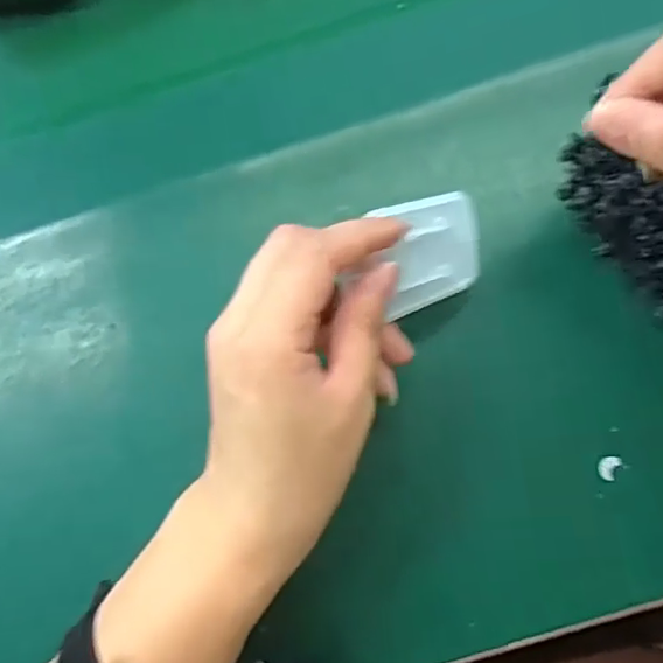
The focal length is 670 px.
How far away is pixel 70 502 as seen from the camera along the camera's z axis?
12.60 inches

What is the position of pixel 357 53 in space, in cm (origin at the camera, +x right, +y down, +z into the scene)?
(1.6, -17.3, 40.7)

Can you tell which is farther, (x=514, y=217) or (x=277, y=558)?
(x=514, y=217)

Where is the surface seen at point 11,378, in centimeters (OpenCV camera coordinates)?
(-15.5, 2.3, 31.6)

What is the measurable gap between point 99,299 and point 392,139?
0.17 meters

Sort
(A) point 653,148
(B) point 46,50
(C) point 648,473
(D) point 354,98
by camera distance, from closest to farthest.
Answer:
(A) point 653,148, (C) point 648,473, (B) point 46,50, (D) point 354,98

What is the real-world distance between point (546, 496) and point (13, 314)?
267 millimetres

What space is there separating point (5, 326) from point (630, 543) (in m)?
0.30

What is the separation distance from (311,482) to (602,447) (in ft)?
0.48

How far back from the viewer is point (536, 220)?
32.0 centimetres

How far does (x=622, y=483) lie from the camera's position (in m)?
0.30

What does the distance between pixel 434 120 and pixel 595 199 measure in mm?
87

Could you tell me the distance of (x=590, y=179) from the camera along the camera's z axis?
1.037 feet

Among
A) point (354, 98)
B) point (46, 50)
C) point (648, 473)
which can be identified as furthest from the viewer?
point (354, 98)

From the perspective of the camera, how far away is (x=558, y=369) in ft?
1.04

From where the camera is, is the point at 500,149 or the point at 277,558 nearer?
the point at 277,558

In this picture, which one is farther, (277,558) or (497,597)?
(497,597)

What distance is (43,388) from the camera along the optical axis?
12.41 inches

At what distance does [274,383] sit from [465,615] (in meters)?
0.16

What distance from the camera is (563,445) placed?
31.3 centimetres

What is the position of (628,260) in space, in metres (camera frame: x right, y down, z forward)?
(0.135, -0.033, 0.313)

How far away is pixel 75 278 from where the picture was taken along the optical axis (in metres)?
0.33

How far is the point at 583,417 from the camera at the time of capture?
0.31 m
